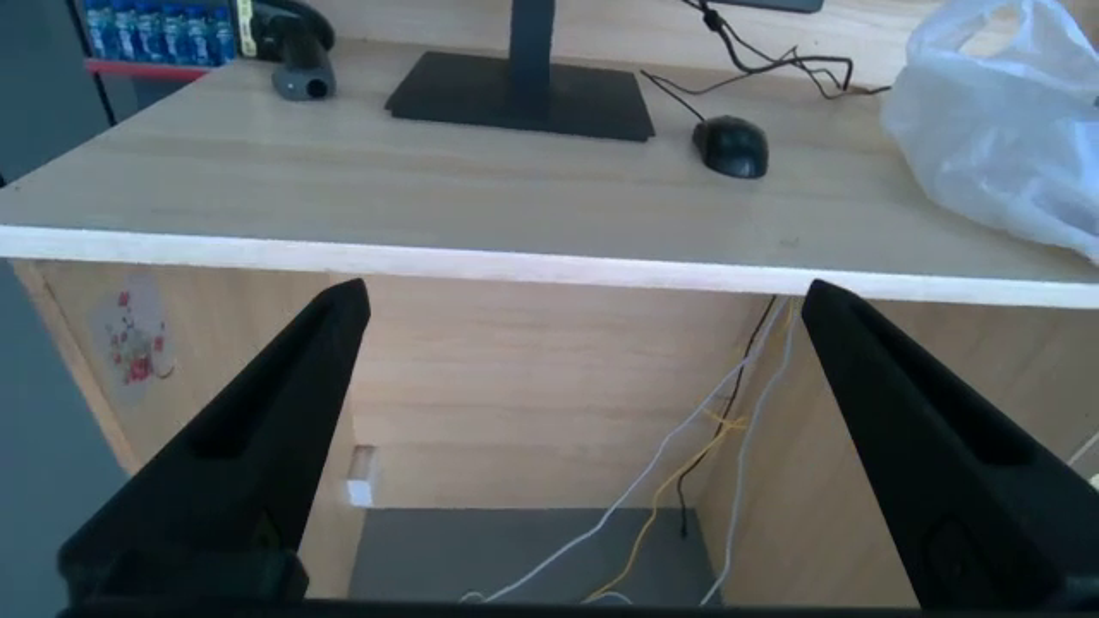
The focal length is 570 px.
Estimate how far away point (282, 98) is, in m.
0.472
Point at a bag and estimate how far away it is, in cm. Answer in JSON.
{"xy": [989, 119], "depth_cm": 37.9}
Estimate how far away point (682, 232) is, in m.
0.363
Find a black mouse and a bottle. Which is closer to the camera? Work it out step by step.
Black mouse: pixel (730, 139), depth ≈ 43.9 cm
Bottle: pixel (150, 28), depth ≈ 123.0 cm
Depths: 43.9 < 123.0
Answer: black mouse
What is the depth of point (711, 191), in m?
0.414
